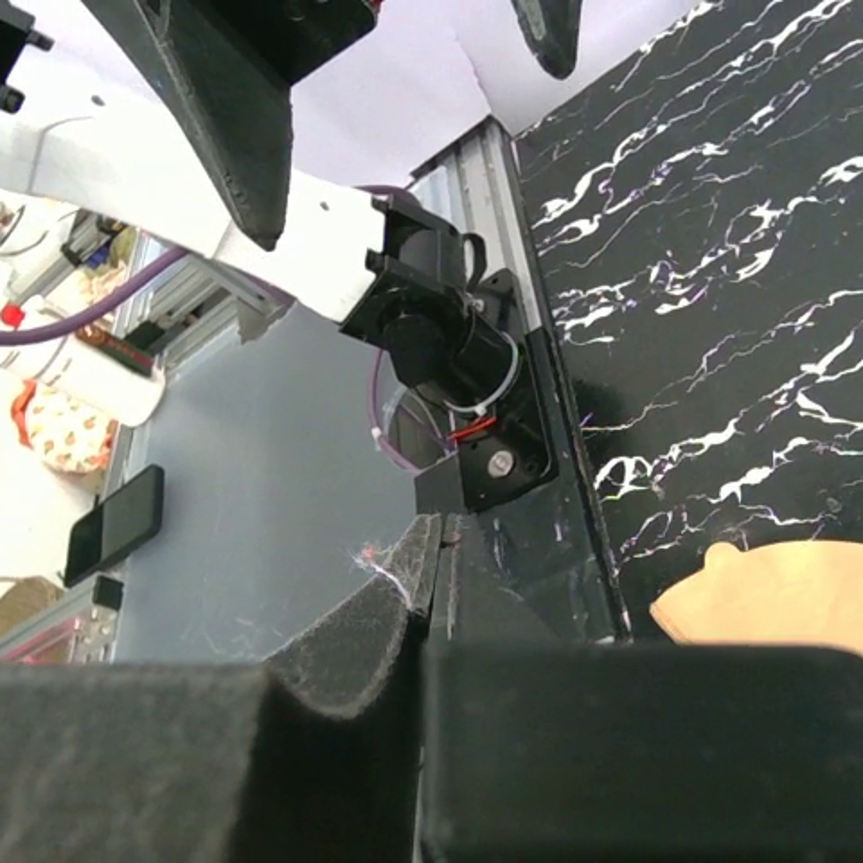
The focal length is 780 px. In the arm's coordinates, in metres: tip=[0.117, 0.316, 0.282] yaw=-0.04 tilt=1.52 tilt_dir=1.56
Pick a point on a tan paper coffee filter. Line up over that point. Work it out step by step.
Tan paper coffee filter: pixel (833, 594)
Going straight down, the gripper lands at: (838, 784)
Gap right in the picture ~ 0.020 m
Gap up in the picture ~ 0.079 m
Picture right, in the arm's axes = (cos(yaw), sin(yaw)) = (cos(-0.04), sin(-0.04)) = (0.999, -0.040)
Picture up, in the arm's axes = (-sin(yaw), cos(yaw)) = (0.040, 0.999)
Move = gap right * picture right + gap up * picture up = 0.020 * (0.999, -0.040) + 0.079 * (0.040, 0.999) = (0.023, 0.078) m
New position = tip + move = (0.117, 0.316) + (0.023, 0.078) = (0.140, 0.394) m
Length of the move = sqrt(0.023**2 + 0.078**2) = 0.081 m
Lined up before moving (within 0.02 m)? 0.081 >= 0.02, so no
